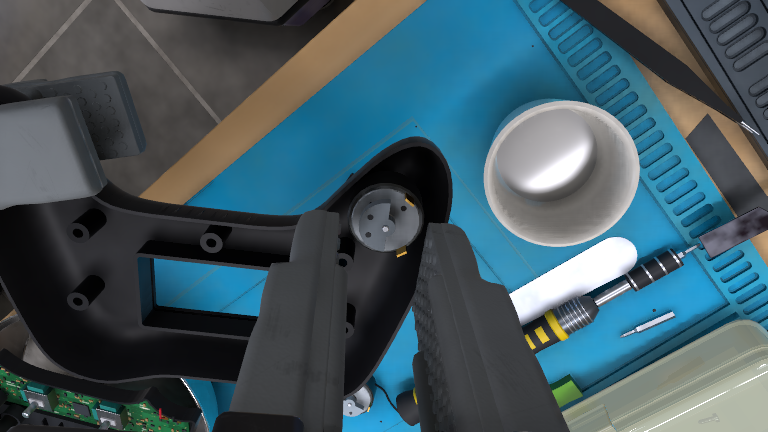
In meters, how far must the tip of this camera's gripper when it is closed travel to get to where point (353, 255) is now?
0.039

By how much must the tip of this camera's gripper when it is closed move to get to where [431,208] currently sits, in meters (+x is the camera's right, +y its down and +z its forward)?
(0.018, -0.015, 0.031)

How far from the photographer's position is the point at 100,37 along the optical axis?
1057 mm

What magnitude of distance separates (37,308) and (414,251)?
0.445 ft

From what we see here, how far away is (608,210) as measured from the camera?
22.5cm

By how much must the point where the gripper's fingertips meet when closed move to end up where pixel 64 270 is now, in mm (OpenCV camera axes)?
(-117, 8, 50)

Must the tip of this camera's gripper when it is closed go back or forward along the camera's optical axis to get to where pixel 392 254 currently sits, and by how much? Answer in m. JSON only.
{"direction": "forward", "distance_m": 0.047}

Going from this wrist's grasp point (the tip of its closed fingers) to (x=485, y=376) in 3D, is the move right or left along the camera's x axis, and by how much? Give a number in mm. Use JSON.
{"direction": "right", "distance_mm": 19}

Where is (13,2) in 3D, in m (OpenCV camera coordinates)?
(-0.722, -0.416, 1.062)

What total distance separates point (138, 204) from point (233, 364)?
70 millimetres

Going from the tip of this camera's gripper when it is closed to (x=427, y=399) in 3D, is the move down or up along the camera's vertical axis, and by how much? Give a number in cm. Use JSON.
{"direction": "down", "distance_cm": 2.7}

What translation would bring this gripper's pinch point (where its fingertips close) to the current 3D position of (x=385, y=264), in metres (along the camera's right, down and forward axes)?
(0.002, 0.005, 0.049)

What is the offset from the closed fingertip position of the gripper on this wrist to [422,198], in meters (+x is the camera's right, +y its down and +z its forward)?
(0.015, -0.019, 0.036)

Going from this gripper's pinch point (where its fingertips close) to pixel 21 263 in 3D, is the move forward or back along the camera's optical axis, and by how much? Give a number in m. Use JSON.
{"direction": "forward", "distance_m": 0.036}

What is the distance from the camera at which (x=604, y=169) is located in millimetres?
244

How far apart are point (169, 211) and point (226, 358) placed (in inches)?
2.53

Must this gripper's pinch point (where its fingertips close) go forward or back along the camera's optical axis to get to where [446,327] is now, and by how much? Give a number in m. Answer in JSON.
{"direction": "back", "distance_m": 0.046}

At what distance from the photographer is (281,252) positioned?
201 mm

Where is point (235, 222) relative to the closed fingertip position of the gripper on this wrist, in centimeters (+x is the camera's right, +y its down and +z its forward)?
(-4.5, -1.1, 2.0)

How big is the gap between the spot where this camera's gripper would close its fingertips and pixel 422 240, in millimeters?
37
